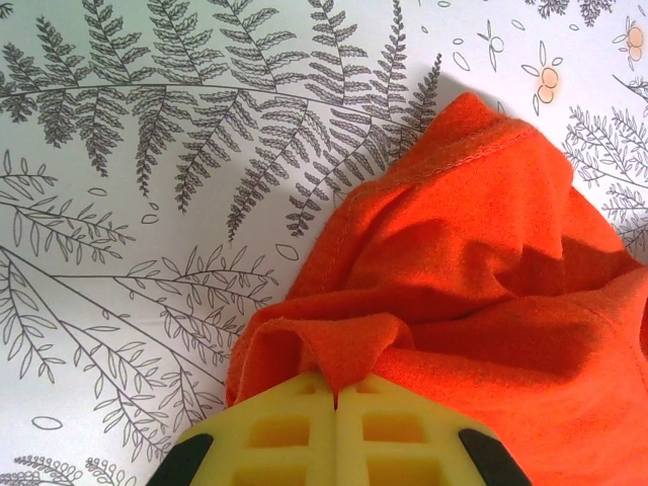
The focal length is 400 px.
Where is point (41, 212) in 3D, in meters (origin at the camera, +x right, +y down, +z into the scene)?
(-0.085, -0.009, 0.116)

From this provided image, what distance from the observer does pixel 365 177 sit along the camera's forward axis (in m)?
0.150

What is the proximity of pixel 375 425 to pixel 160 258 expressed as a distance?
3.48 inches

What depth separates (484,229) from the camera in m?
0.141

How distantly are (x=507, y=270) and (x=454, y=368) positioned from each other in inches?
2.02

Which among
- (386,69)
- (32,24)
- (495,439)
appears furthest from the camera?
(386,69)

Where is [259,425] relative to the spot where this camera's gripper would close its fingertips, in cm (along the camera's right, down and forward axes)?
(-1.4, -0.2, -2.3)

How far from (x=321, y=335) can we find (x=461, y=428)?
3.5 centimetres

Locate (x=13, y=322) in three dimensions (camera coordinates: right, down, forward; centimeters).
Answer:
(-9.2, 2.3, 11.5)

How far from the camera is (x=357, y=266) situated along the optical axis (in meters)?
0.136

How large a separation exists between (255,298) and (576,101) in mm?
172

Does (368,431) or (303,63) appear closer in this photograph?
(368,431)

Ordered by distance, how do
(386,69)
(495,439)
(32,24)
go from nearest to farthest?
1. (495,439)
2. (32,24)
3. (386,69)

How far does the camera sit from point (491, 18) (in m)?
0.166

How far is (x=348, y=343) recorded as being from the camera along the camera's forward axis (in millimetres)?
88

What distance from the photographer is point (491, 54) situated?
167 millimetres

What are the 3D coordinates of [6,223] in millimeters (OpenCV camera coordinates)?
(-93, -6, 113)

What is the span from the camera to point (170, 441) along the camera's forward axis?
0.130m

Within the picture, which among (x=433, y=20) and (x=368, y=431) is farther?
(x=433, y=20)

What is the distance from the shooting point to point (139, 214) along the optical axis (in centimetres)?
12.5

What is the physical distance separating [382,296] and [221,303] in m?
0.054

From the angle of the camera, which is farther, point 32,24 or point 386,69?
point 386,69

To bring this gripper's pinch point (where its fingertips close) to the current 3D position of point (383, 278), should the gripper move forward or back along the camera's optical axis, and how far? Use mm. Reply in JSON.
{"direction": "forward", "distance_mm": 37}

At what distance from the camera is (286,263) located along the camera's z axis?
0.141 meters

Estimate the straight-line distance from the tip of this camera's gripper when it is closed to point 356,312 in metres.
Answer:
0.036

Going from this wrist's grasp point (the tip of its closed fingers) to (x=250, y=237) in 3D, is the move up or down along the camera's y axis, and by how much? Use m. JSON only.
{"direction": "up", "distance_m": 0.036}

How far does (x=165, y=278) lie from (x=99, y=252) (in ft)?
0.069
